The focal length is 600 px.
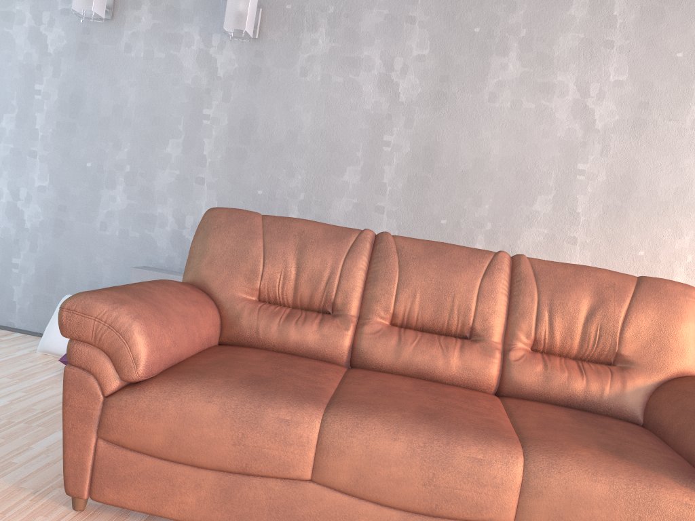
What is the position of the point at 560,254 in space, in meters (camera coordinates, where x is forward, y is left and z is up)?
(3.25, -1.15, 0.03)

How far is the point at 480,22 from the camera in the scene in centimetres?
325

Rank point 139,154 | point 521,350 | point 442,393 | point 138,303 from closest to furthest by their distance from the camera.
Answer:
1. point 138,303
2. point 442,393
3. point 521,350
4. point 139,154

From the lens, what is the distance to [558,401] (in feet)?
7.06

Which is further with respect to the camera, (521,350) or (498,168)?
(498,168)

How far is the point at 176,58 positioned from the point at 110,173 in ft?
2.54

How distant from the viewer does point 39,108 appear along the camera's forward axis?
3.58 metres

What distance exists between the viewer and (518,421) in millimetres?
1888

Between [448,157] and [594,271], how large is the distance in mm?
1189

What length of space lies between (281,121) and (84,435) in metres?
2.14

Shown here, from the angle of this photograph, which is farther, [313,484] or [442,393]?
[442,393]

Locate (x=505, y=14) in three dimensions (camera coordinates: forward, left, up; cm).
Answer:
(323, -85, 132)

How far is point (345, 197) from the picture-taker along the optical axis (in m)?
3.38

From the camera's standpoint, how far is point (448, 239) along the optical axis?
10.9 ft

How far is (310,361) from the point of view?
2192mm

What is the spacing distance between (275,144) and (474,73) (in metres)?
1.17

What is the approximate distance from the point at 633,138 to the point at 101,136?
117 inches

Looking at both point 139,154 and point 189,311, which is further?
point 139,154

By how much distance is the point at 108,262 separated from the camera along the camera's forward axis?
3568mm

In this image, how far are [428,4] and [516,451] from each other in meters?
2.52

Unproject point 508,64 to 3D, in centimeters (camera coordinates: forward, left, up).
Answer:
(324, -86, 105)

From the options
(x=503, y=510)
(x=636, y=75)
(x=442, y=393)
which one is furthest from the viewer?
(x=636, y=75)

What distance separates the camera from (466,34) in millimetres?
3261
